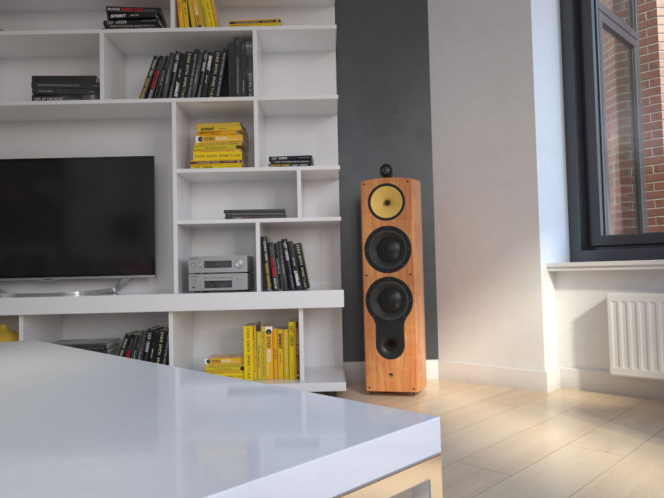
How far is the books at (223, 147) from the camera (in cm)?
298.4
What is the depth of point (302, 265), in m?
2.901
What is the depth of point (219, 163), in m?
2.952
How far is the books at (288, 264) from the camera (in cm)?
291.4
